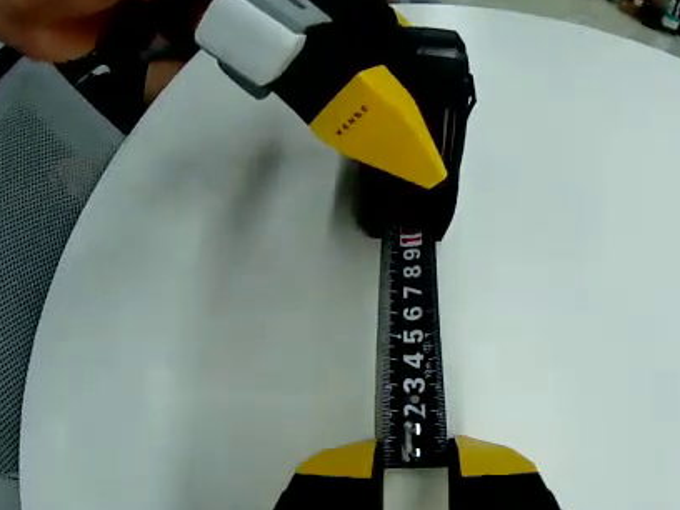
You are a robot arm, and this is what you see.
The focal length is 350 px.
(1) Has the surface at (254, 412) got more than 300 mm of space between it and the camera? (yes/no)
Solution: No
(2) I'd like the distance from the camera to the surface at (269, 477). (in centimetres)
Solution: 12.2
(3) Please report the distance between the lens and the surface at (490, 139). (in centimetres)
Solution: 20.4
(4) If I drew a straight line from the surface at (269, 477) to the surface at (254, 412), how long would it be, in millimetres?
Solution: 29
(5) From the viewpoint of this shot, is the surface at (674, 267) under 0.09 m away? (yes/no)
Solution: No
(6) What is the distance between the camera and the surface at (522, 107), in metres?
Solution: 0.220
